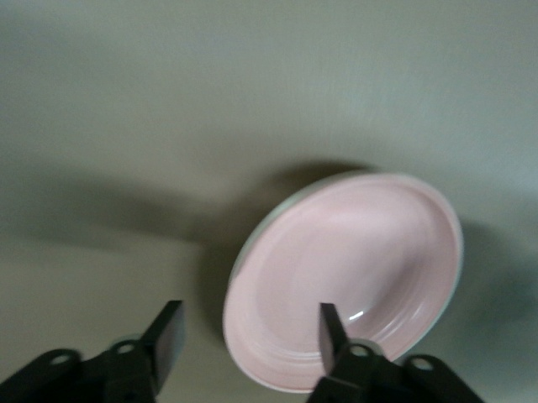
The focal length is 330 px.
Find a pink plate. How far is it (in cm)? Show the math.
Position in the image: (366, 243)
Edge pixels: (223, 320), (460, 231)
Apparent span = sqrt((460 - 223)^2 + (320 - 231)^2) = 253 px
Physical span ≈ 19.5 cm
Depth = focal length * physical span / apparent span = 330 * 19.5 / 253 = 25.4 cm
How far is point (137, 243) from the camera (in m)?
0.225
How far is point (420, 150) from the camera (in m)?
0.248
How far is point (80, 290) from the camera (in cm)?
22.8
